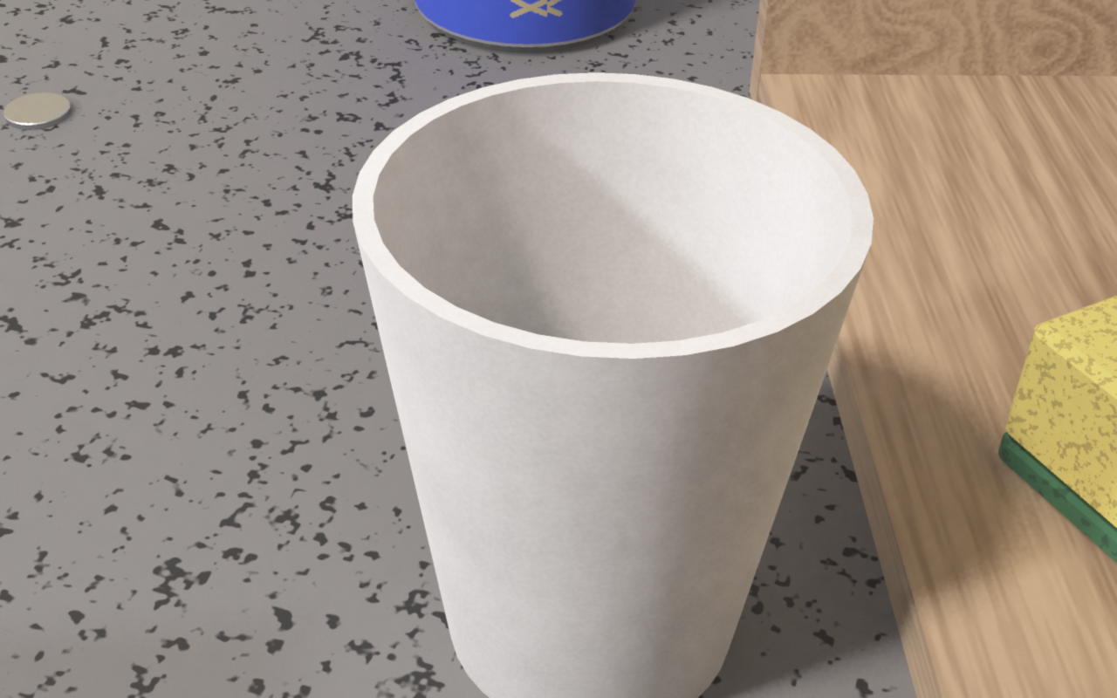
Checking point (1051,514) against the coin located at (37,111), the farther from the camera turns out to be the coin located at (37,111).
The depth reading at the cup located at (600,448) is 18.9 cm.
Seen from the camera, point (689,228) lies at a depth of 24.3 cm.
